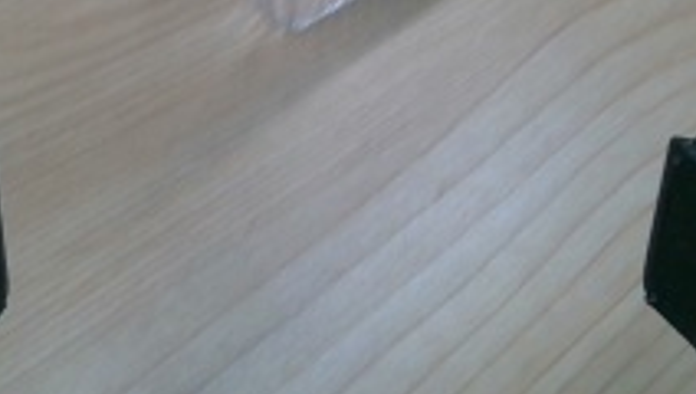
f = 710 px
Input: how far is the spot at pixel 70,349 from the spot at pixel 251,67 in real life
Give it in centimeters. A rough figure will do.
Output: 9
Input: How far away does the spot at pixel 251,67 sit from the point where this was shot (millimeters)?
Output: 196
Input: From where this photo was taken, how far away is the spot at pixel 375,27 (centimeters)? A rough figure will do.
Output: 21
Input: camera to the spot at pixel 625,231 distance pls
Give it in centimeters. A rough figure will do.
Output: 18
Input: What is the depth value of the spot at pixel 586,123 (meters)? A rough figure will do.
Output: 0.20
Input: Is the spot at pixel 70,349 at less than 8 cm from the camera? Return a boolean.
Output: false
